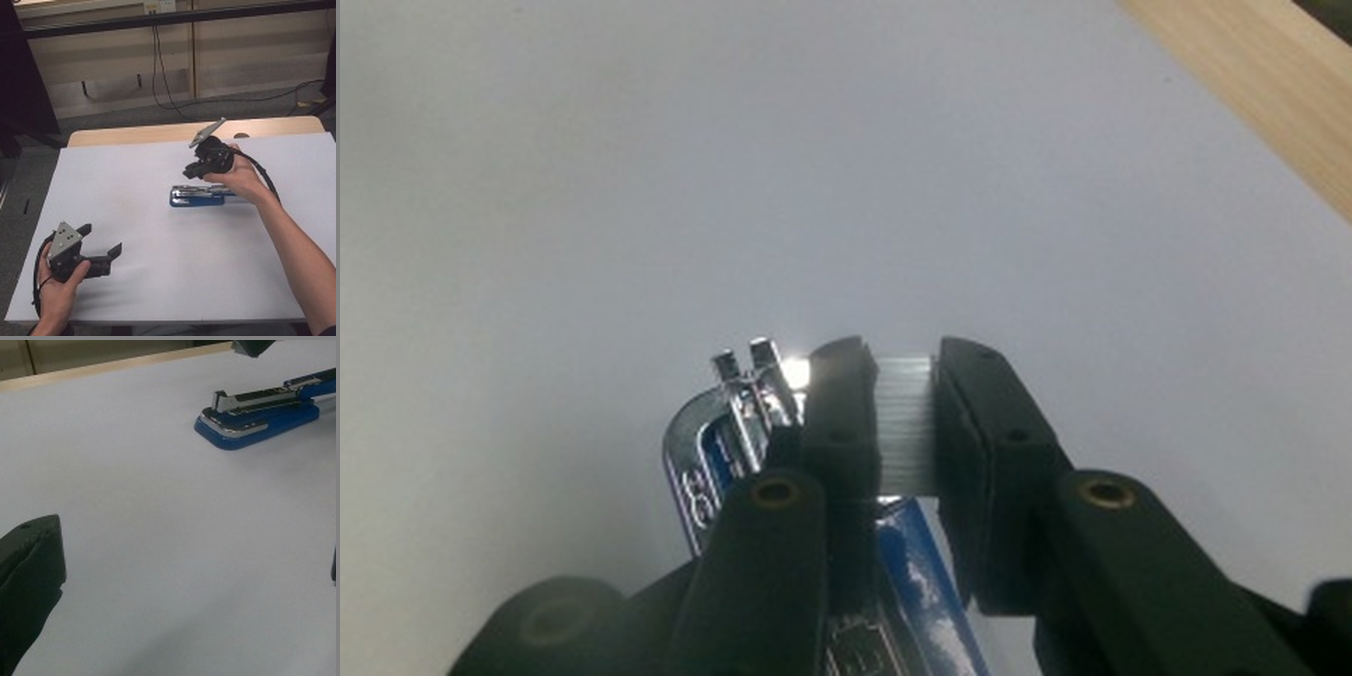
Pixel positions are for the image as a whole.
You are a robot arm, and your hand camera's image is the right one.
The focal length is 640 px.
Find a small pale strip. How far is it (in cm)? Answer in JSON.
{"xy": [901, 421], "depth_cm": 10.4}
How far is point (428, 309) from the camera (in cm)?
19.9
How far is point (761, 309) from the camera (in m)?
0.198
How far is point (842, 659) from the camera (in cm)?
12.6
